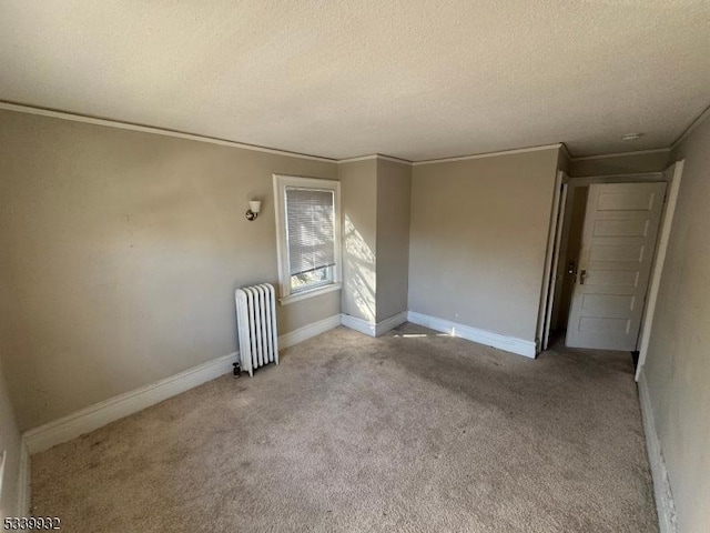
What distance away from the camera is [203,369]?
9.55ft

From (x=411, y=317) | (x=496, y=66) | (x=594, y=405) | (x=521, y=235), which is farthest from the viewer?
(x=411, y=317)

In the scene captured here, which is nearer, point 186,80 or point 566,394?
point 186,80

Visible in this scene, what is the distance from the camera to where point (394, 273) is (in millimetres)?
4152

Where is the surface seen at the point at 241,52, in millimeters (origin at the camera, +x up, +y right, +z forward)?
(906, -482, 1266)

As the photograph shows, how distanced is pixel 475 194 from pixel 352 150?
5.18 ft

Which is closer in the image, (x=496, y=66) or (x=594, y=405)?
(x=496, y=66)

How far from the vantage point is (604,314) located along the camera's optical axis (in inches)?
140

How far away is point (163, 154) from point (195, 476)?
2.39m

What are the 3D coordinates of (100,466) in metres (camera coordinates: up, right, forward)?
(-1.31, -1.67, 1.96)

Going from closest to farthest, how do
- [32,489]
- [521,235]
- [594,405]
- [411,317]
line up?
[32,489] → [594,405] → [521,235] → [411,317]

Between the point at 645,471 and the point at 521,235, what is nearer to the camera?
the point at 645,471

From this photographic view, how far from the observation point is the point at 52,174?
6.54 ft

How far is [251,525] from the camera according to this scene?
5.24 feet

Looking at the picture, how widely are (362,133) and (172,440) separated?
112 inches

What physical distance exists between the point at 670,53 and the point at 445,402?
100.0 inches

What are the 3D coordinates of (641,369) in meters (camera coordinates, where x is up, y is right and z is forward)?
(-0.97, 2.72, 2.83)

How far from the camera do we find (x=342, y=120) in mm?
2227

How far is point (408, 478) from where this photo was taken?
188 centimetres

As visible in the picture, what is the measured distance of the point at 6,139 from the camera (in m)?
1.83

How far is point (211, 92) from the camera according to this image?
1.70 m

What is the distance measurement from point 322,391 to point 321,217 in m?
2.10

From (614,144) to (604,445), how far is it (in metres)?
2.77
